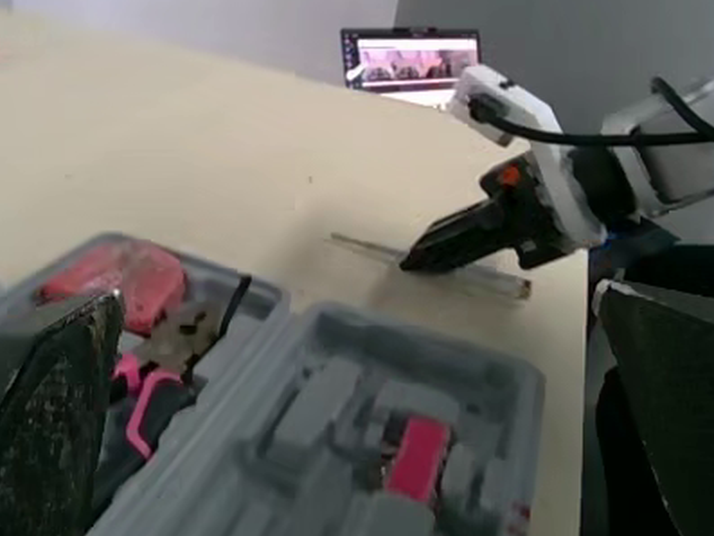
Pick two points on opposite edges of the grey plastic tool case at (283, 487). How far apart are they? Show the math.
Actual span ≈ 14.0 cm
Endpoints: (144, 487), (531, 487)
Span in pixels = 531 - 144 = 387 px
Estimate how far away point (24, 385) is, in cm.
6.9
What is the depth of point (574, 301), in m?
0.395
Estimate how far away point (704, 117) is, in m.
0.335
